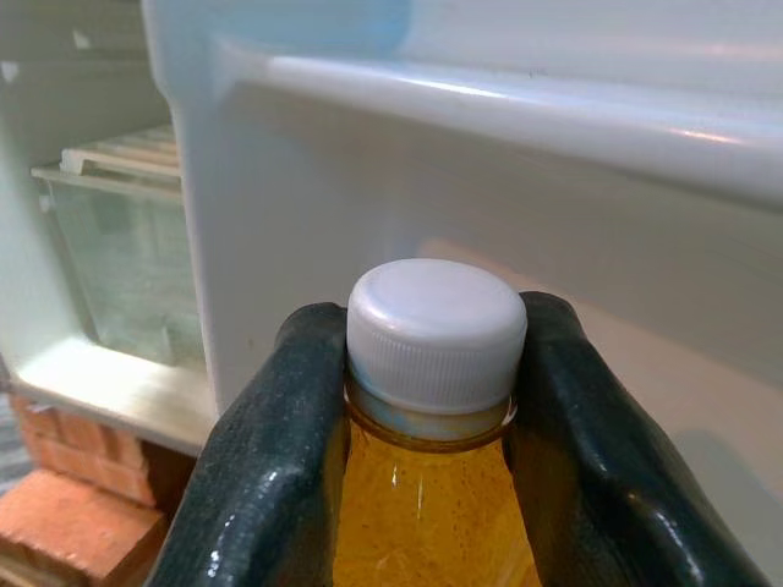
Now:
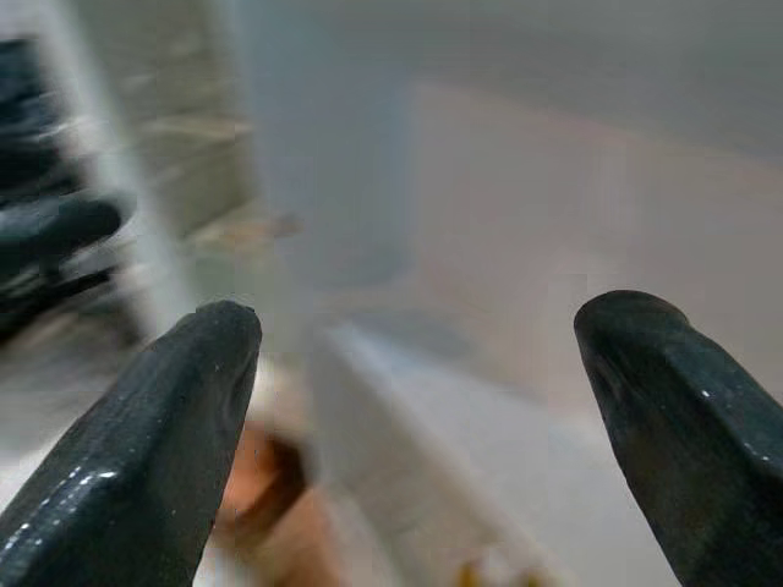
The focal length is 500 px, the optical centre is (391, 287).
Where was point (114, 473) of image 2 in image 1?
on the gripper
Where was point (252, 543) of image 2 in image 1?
out of view
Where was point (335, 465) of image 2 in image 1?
hidden
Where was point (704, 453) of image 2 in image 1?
on the gripper
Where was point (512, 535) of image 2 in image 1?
out of view
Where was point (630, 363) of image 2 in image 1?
on the gripper
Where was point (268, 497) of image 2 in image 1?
[147, 541]
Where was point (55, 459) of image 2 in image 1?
on the gripper
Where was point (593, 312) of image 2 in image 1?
on the gripper
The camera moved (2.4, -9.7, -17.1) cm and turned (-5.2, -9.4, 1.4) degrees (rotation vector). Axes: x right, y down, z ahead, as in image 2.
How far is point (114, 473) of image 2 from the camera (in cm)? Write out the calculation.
Match in image 1: it moves with the camera, so can't triangulate
Estimated depth ≈ 5.6 cm
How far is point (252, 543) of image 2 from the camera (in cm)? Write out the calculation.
Match in image 1: out of view, so can't triangulate
Estimated depth ≈ 82.8 cm
